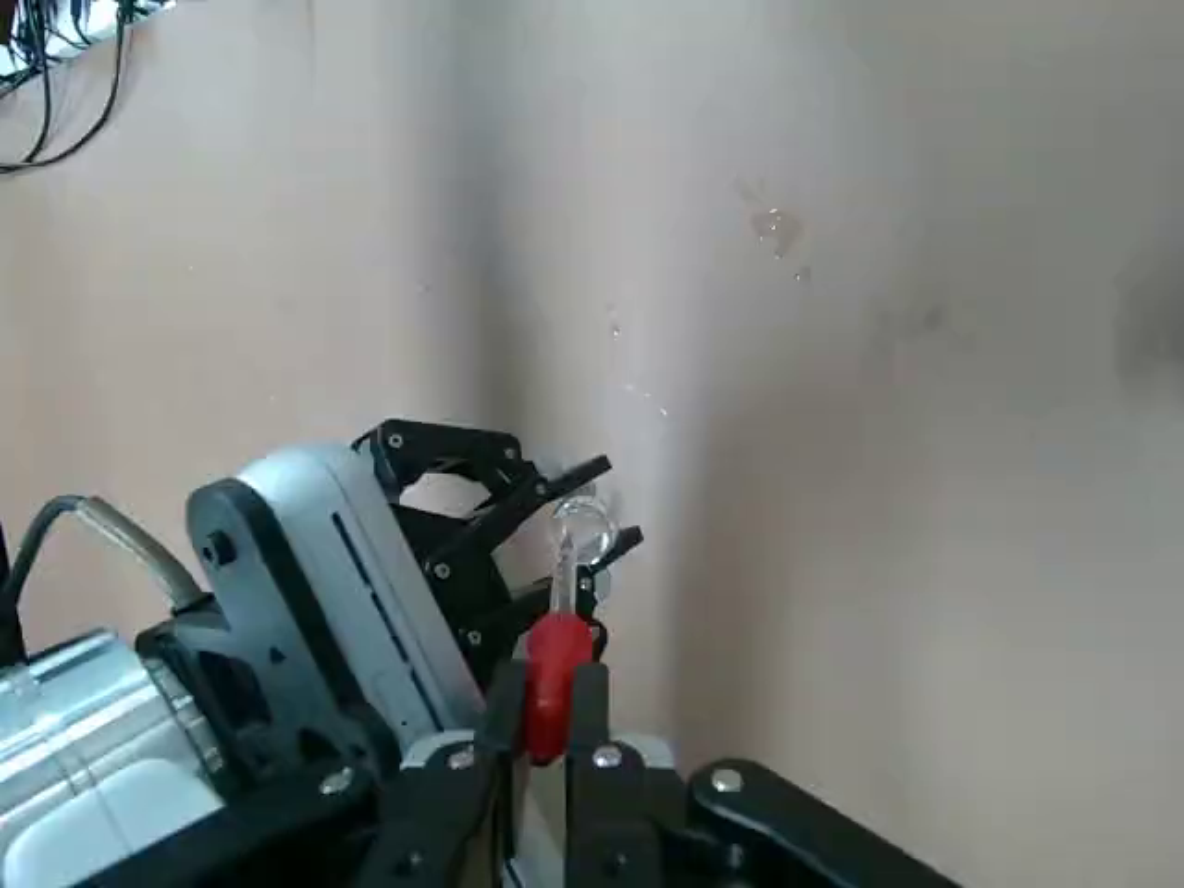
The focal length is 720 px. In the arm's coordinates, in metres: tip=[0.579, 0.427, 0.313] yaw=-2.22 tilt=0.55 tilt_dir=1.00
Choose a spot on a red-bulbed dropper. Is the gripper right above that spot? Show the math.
Red-bulbed dropper: at (557, 646)
Going straight down, the gripper lands at: (857, 468)
Offset right in the picture ≈ 0.000 m
Offset up in the picture ≈ 0.011 m, after correcting for the viewing angle (in raw pixels, the point is below the landing spot)
Picture right, in the arm's axes = (cos(yaw), sin(yaw)) = (cos(-2.22), sin(-2.22)) = (-0.605, -0.797)
Picture up, in the arm's axes = (-sin(yaw), cos(yaw)) = (0.797, -0.605)
Move = offset right × picture right + offset up × picture up = 0.000 × (-0.605, -0.797) + 0.011 × (0.797, -0.605) = (0.009, -0.007) m
New position = tip + move = (0.579, 0.427) + (0.009, -0.007) = (0.588, 0.420) m
Length of the move = √(0.009² + (-0.007)²) = 0.011 m
Lined up (within 0.02 m)? 0.011 < 0.02, so yes
